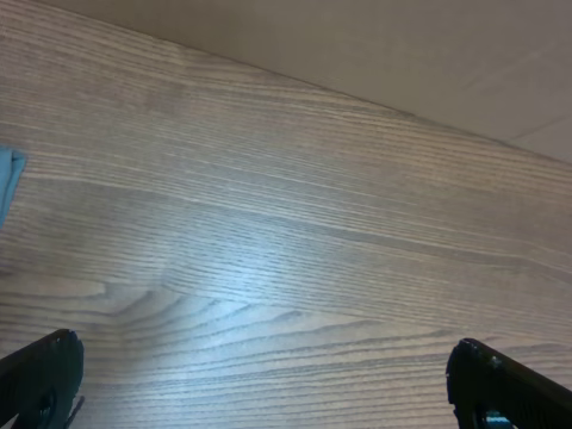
Q1. What left-right and up-down translation of the end effector aligns it with the plain brown board at (522, 72), leaving depth alone? Round it.
A1. Needs 25 cm right and 3 cm up to point at the plain brown board at (522, 72).

Q2. How far forward must the end effector still travel before its fingertips draw even with the plain brown board at (522, 72)? Round it.
A2. Still 33 cm.

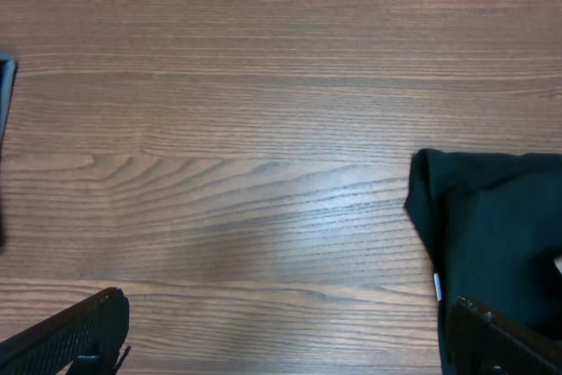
Q3. How far forward must the end effector still travel before its fingertips draw even with the dark fabric at (505, 209)? Round it.
A3. Still 21 cm.

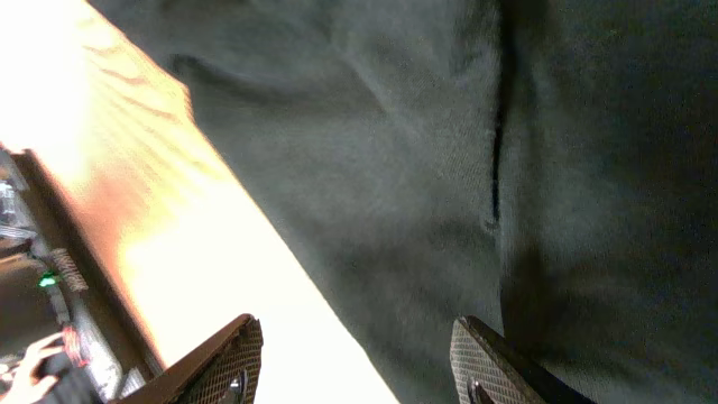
Q4. How far forward must the end effector still travel before its fingertips draw even with the dark fabric at (465, 141)? Round it.
A4. Still 3 cm.

